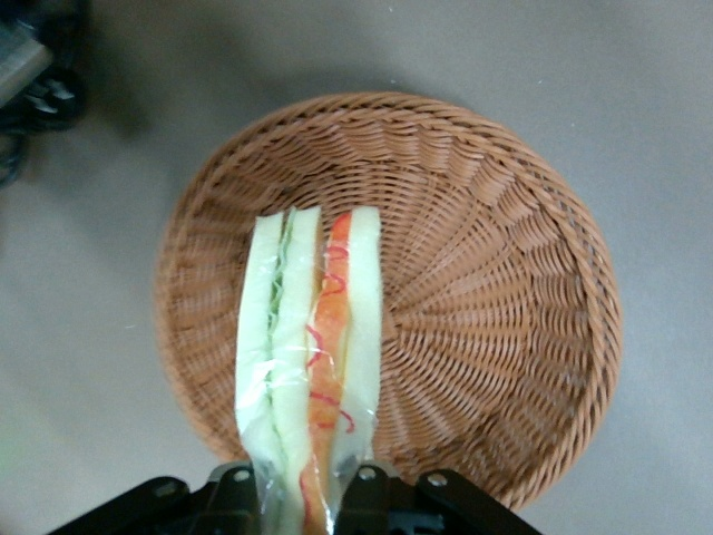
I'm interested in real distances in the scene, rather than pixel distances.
dist pixel x=595, y=475 to pixel x=194, y=61?
Answer:
About 42.0 cm apart.
Tell me the distance from the viewpoint to pixel x=534, y=163.
Answer:
22.4 cm or so.
Give the depth of pixel x=498, y=315 relative to the camera.
Answer:
It's roughly 28.8 cm from the lens.
Camera distance of pixel x=397, y=436?
Answer:
Roughly 32.8 cm.
What's the depth of pixel x=381, y=444 in this frame?
Answer:
Around 33.2 cm.
what is distance between pixel x=195, y=51 and pixel x=534, y=163
Answer:
About 24.3 cm, straight-line.
How far away from the viewer does pixel x=195, y=51 sit?
Answer:
Looks like 30.3 cm.
Tell me the distance from the camera to pixel x=595, y=475.
Answer:
I'd say 31.9 cm.
